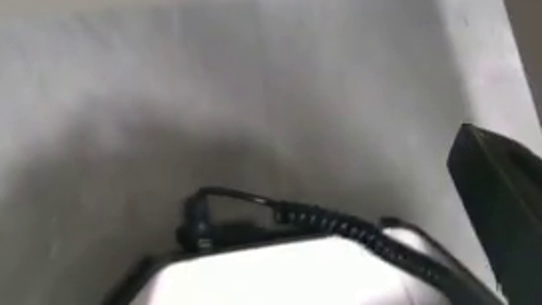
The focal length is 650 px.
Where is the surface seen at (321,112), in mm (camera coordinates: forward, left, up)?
(839, -60, 50)

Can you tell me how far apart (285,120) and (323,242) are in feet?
0.934

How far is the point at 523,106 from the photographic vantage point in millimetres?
940

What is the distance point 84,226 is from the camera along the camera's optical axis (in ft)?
2.397

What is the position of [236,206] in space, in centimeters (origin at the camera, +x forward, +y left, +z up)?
(57.9, 3.3, -4.7)

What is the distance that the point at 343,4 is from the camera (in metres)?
0.851

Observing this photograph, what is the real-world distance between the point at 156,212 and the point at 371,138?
0.963ft

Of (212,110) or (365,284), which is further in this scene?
(212,110)

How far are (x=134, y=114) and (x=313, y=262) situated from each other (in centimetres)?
30.7

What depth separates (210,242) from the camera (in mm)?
561

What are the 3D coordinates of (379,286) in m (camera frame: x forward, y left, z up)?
(0.581, -0.091, -0.116)

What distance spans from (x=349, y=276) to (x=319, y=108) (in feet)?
1.022

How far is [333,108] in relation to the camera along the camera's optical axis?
84.5cm

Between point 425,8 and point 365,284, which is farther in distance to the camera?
point 425,8

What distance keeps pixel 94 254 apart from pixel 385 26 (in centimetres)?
46.5

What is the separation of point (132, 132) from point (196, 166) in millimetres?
87

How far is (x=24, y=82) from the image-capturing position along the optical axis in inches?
27.83

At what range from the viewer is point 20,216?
0.704m

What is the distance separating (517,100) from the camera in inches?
36.94

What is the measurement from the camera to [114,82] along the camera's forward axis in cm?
74.4
